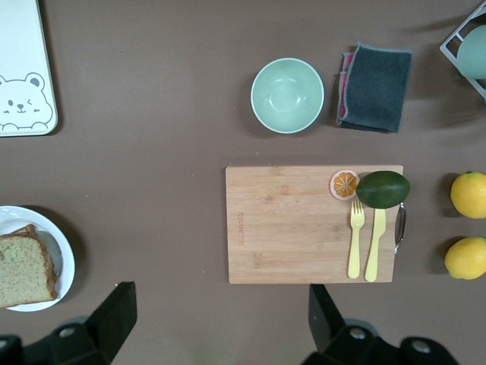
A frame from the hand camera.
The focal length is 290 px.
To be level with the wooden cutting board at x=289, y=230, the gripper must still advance 40.1 cm.
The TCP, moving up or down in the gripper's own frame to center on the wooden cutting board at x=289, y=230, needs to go 7.7 cm down.
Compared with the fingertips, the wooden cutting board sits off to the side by 10.2 cm to the right.
